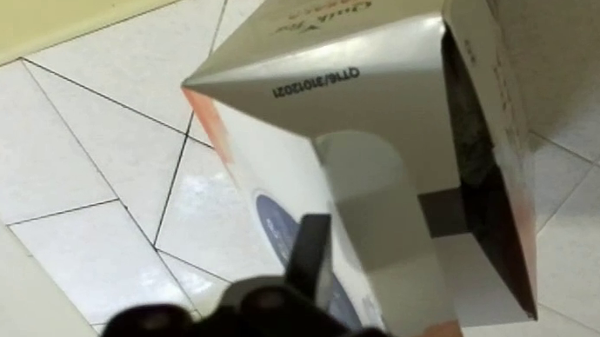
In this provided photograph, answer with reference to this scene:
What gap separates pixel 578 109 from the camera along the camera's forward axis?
318mm

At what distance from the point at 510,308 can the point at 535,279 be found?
0.062 ft

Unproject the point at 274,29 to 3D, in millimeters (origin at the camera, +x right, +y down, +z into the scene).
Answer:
(-9, -50, 234)

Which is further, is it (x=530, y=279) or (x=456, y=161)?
(x=530, y=279)

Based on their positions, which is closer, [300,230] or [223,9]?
[300,230]

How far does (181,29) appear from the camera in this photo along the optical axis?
1.189ft

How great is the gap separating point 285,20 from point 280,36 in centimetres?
1.9

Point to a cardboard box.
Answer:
(383, 125)

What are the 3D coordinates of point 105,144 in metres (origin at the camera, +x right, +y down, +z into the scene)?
(-0.122, -0.015, 0.426)

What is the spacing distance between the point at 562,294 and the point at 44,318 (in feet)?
2.240

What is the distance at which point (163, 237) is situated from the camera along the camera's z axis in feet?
1.516

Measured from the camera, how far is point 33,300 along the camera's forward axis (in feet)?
2.756

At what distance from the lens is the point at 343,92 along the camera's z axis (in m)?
0.205

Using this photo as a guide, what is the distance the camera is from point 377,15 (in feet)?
0.670

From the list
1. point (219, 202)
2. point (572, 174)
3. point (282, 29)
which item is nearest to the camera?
point (282, 29)

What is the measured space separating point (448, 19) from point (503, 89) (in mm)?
74

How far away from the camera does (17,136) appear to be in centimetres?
44.5

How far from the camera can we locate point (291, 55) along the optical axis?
208mm
